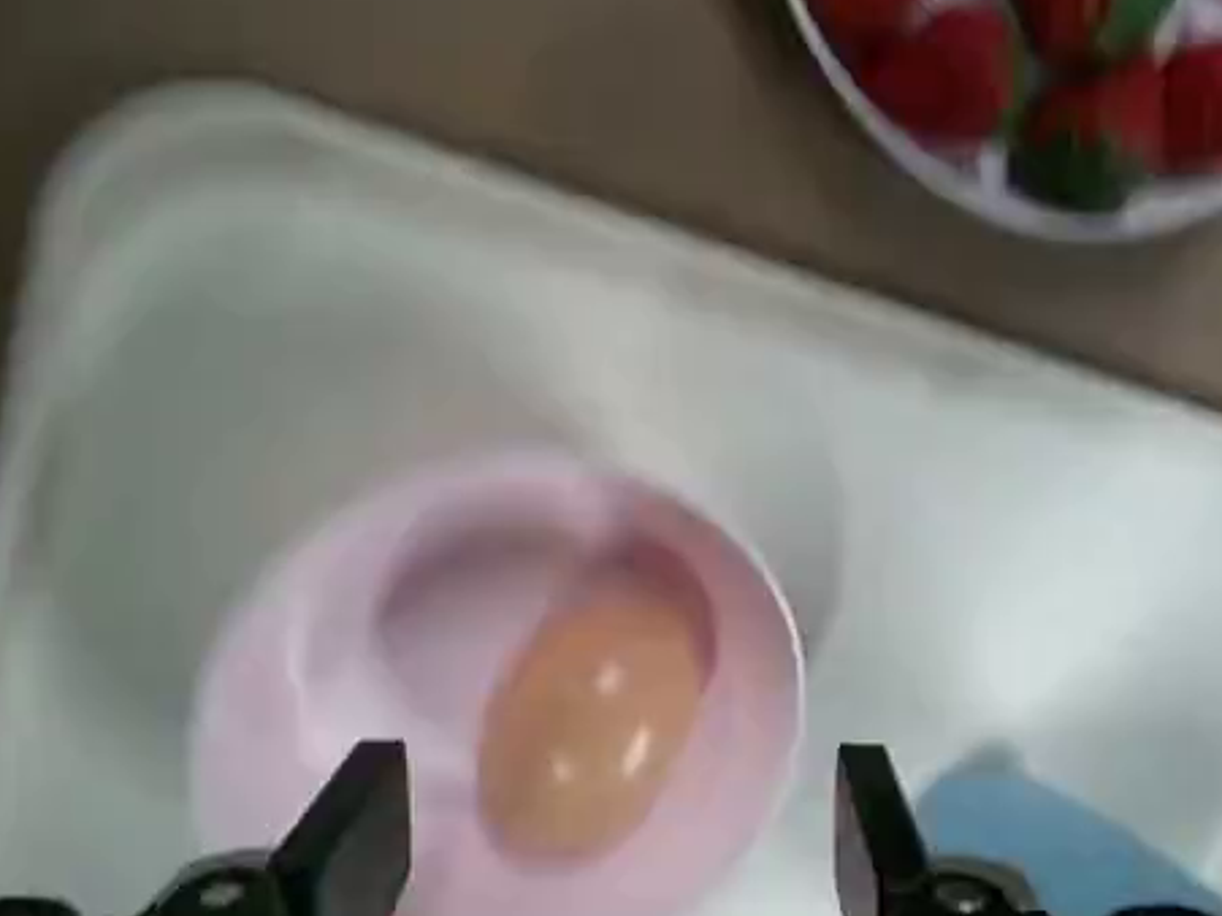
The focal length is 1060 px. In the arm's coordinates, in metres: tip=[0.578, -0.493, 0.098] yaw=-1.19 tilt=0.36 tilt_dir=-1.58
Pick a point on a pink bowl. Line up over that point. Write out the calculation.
Pink bowl: at (296, 624)
Spot straight below the gripper: (537, 610)
Error right in the image: about -0.047 m
Error up in the image: about 0.006 m
Image right, in the arm's axes = (cos(yaw), sin(yaw)) = (cos(-1.19), sin(-1.19)) = (0.372, -0.928)
Image up, in the arm's axes = (-sin(yaw), cos(yaw)) = (0.928, 0.372)
Move = error right * image right + error up * image up = -0.047 * (0.372, -0.928) + 0.006 * (0.928, 0.372) = (-0.012, 0.046) m
New position = tip + move = (0.578, -0.493) + (-0.012, 0.046) = (0.566, -0.447) m
Length of the move = sqrt((-0.012)^2 + 0.046^2) = 0.048 m
Lined up already (within 0.02 m)? 0.048 >= 0.02, so no
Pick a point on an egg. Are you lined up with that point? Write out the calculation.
Egg: at (589, 722)
Spot straight below the gripper: (537, 610)
Error right in the image: about 0.006 m
Error up in the image: about -0.017 m
Image right, in the arm's axes = (cos(yaw), sin(yaw)) = (cos(-1.19), sin(-1.19)) = (0.372, -0.928)
Image up, in the arm's axes = (-sin(yaw), cos(yaw)) = (0.928, 0.372)
Move = error right * image right + error up * image up = 0.006 * (0.372, -0.928) + (-0.017) * (0.928, 0.372) = (-0.014, -0.012) m
New position = tip + move = (0.578, -0.493) + (-0.014, -0.012) = (0.564, -0.505) m
Length of the move = sqrt((-0.014)^2 + (-0.012)^2) = 0.018 m
Lined up (within 0.02 m)? 0.018 < 0.02, so yes
